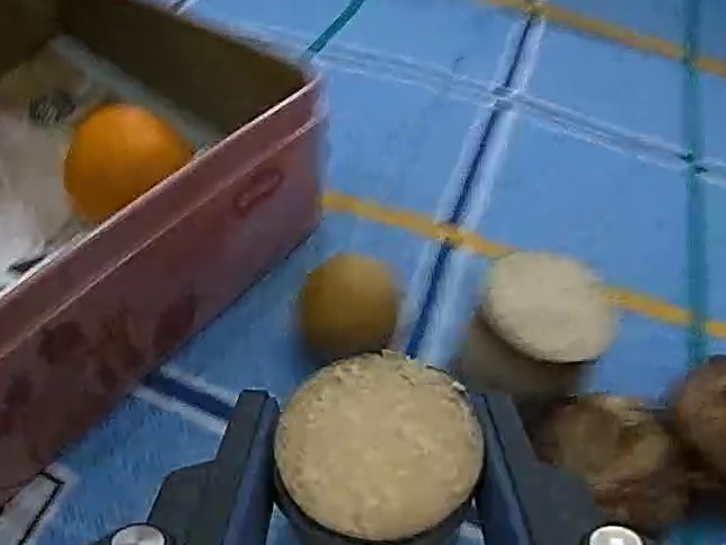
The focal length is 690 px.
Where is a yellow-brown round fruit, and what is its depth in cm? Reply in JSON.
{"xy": [345, 298], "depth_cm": 15.8}
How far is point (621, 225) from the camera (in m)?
0.211
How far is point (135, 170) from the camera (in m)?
0.174
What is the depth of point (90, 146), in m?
0.176
